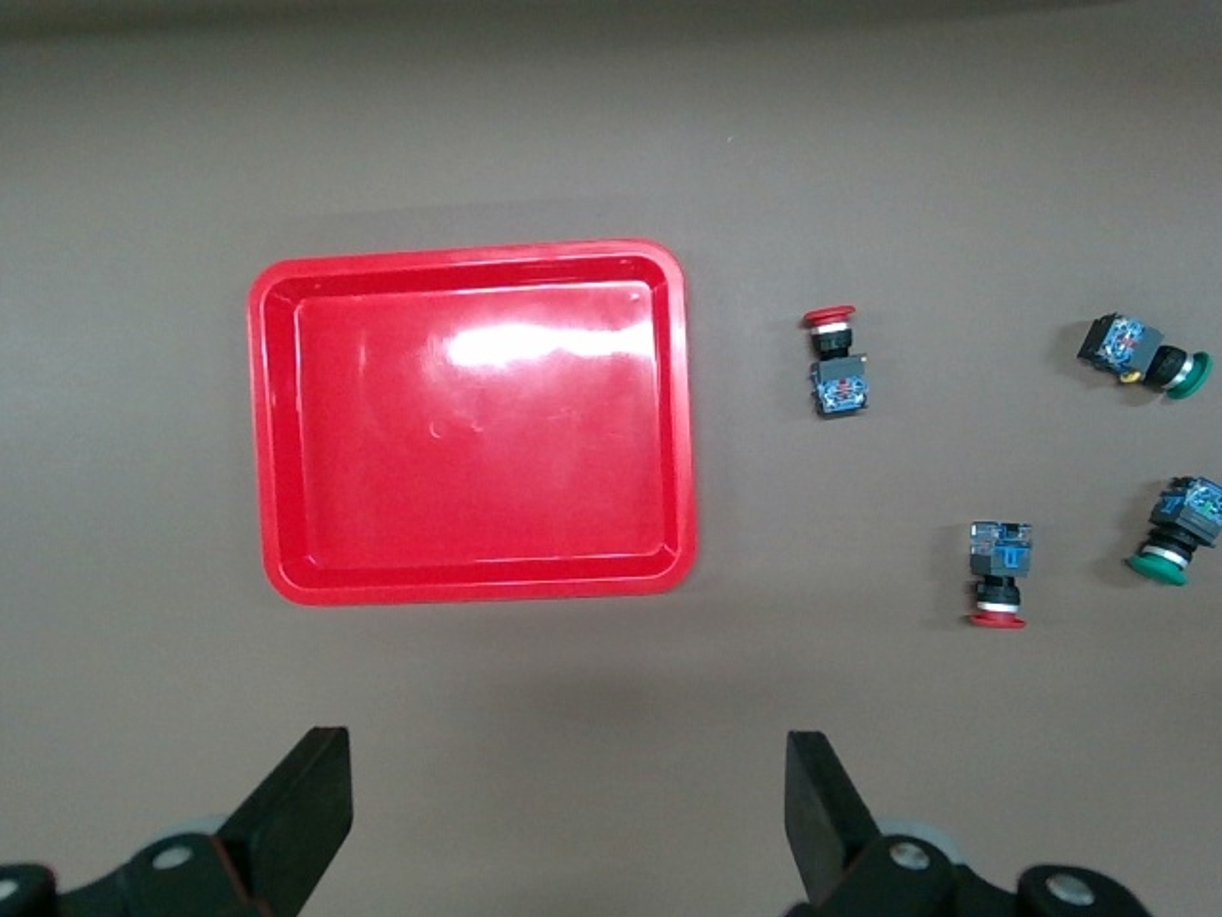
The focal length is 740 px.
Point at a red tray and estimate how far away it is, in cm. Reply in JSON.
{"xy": [472, 415], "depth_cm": 58.0}
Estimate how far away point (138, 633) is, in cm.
59.7
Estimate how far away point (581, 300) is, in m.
0.573
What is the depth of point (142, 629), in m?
0.597
